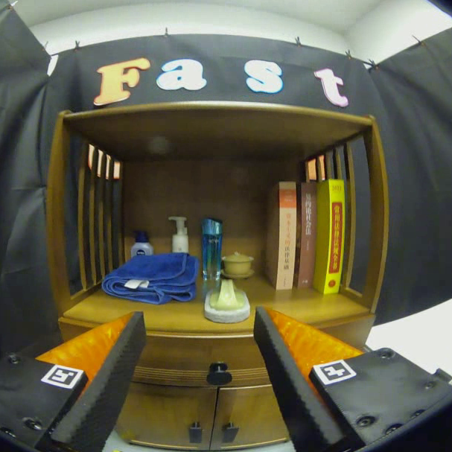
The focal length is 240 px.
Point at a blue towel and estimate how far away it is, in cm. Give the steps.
Position in the image: (167, 269)
Edge pixels: (103, 278), (196, 278)
Apparent span = 196 - 103 = 93 px
Physical span ≈ 19.5 cm
Distance = focal length · physical span / apparent span = 240 · 19.5 / 93 = 50.3 cm
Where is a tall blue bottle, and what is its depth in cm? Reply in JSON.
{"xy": [210, 224], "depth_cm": 63.8}
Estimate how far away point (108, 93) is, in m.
0.996
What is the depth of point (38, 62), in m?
0.879
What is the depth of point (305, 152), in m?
0.574
